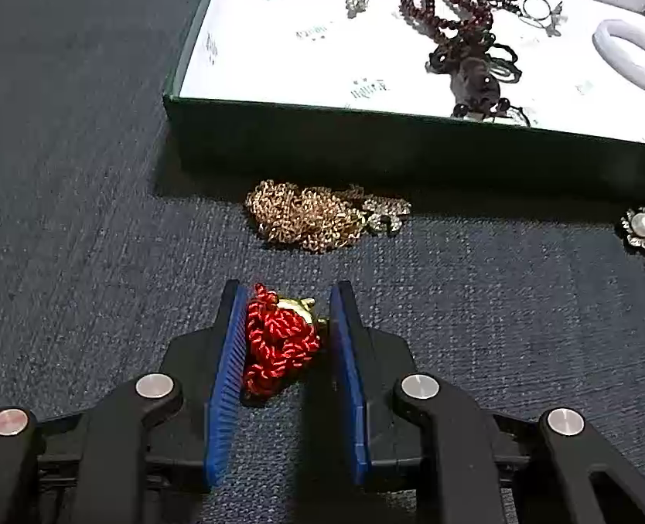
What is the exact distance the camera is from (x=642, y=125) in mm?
205

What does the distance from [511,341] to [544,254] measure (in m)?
0.038

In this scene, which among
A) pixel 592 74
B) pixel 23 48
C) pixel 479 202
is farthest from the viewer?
pixel 592 74

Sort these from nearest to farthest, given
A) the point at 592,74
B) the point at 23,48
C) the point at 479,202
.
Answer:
1. the point at 479,202
2. the point at 23,48
3. the point at 592,74

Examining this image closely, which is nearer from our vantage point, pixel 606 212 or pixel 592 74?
pixel 606 212

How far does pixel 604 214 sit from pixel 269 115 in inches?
5.45

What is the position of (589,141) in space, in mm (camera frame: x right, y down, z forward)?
(93, -37, 142)

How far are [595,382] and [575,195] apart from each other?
7.4 cm

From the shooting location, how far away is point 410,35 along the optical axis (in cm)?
21.8

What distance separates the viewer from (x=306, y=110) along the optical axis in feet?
0.435

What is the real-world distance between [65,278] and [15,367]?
3.3 centimetres

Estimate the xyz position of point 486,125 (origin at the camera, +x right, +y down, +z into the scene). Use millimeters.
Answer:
(51, -41, 137)

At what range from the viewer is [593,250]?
161mm

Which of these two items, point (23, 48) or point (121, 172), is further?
point (23, 48)

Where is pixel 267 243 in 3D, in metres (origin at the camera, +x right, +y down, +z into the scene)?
(-0.017, -0.006, 0.150)

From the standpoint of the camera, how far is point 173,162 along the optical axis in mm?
163

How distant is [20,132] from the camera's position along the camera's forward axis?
16.2 cm

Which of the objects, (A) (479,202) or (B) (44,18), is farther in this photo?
(B) (44,18)

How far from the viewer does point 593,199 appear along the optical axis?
0.171 meters

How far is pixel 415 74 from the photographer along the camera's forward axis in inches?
7.90

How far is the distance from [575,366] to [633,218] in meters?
0.072

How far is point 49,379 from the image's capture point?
118 millimetres

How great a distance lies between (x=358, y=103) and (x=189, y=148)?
0.074m
